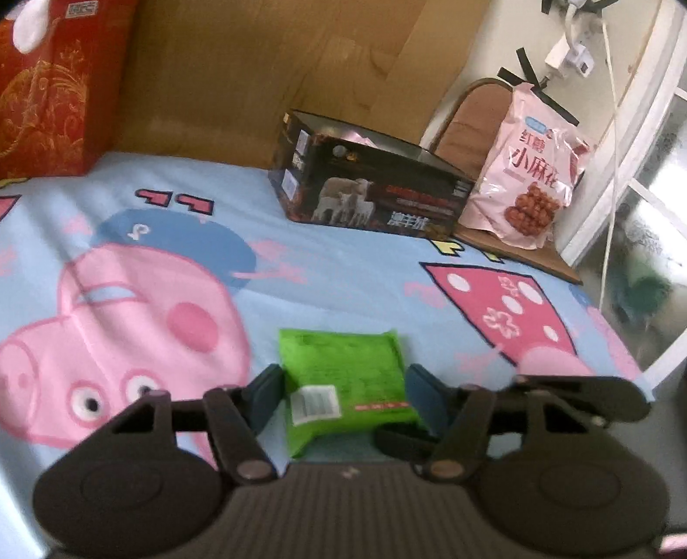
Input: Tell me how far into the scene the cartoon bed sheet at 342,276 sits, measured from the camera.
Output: 24.3 cm
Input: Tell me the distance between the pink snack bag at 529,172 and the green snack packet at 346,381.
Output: 39.5 cm
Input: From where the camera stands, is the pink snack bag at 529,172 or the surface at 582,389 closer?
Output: The surface at 582,389
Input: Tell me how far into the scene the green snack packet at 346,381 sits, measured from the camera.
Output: 15.0 cm
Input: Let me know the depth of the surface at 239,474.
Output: 5.5 cm
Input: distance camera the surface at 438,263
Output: 31.6 cm
